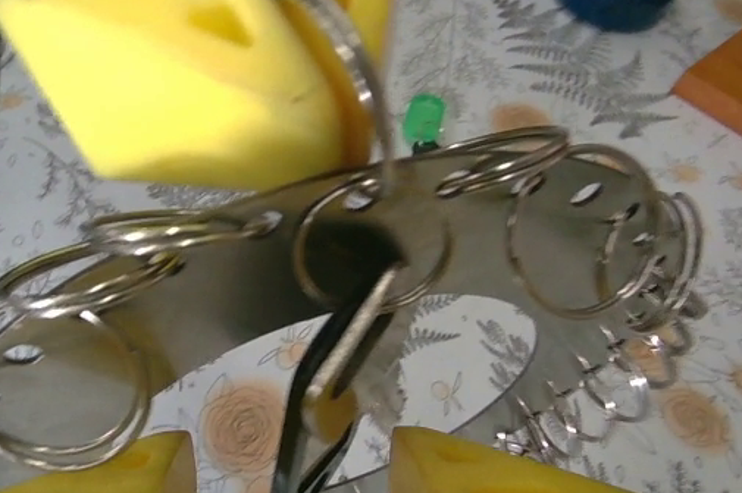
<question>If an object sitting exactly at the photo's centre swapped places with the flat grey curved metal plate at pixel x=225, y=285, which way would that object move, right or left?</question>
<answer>Left.</answer>
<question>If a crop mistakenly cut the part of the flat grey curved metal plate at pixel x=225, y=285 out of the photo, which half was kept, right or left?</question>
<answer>Right.</answer>
